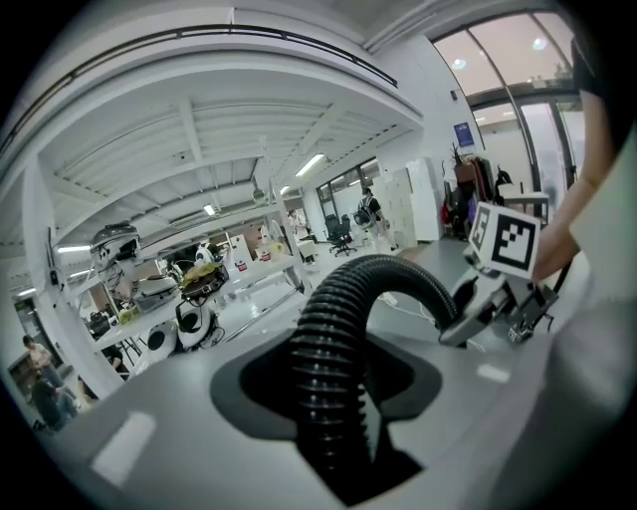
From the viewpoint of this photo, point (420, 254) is 7.8 ft away.
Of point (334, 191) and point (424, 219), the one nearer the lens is point (424, 219).
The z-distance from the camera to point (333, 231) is 15.5 ft.
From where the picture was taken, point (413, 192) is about 9.0 ft away.
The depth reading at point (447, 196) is 7.4 ft.
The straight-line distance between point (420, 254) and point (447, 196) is 4.1 ft.
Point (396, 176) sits 9.6 ft from the camera.
